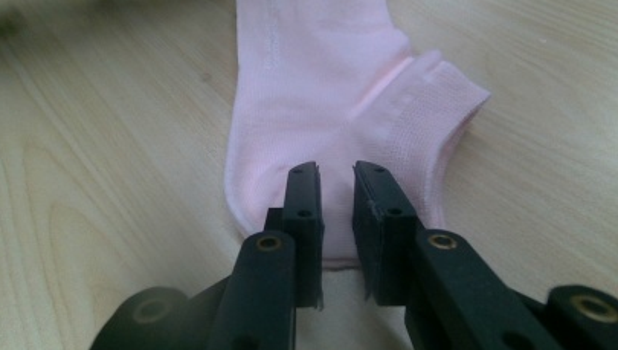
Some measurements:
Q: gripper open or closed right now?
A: It's partly open, with a narrow gap between the jaws.
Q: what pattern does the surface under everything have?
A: light wood grain
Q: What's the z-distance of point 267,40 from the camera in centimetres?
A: Roughly 16.1 cm
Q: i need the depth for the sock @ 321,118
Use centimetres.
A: Roughly 12.2 cm
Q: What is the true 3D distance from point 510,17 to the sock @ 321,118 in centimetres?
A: Roughly 12.5 cm
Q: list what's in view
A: A pale pink sock on a light wooden surface, with the black gripper jaws in front of it.
